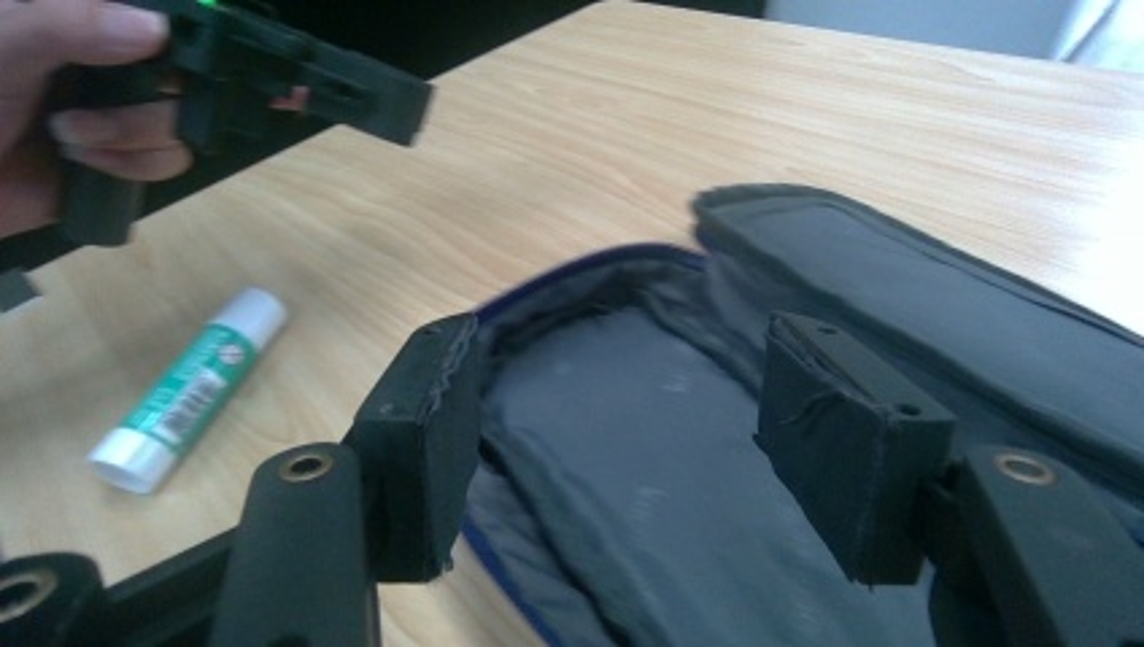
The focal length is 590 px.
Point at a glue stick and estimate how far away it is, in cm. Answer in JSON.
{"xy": [136, 454], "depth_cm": 21.5}
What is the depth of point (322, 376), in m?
0.263
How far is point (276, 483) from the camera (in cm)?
6.2
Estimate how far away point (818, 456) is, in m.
0.081
